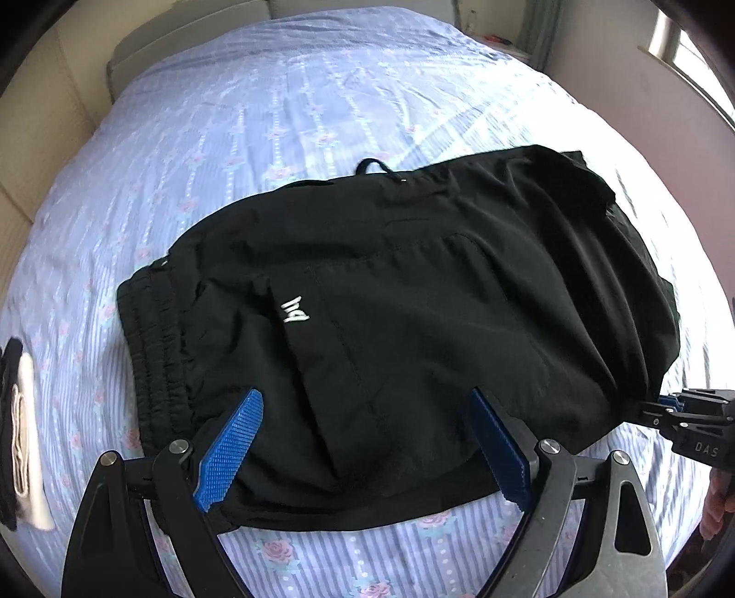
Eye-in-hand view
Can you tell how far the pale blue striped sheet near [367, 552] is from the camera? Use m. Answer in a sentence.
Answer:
It's roughly 0.127 metres from the lens.
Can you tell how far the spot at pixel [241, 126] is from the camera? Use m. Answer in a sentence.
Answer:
It's roughly 0.294 metres from the lens.
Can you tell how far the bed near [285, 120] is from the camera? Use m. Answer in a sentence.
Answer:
It's roughly 0.292 metres from the lens.
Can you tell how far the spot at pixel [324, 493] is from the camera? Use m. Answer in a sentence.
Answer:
It's roughly 0.124 metres from the lens.
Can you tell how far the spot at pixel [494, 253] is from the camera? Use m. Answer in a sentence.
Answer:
It's roughly 0.186 metres from the lens.
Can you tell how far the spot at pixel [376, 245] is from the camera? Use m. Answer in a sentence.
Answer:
It's roughly 0.191 metres from the lens.
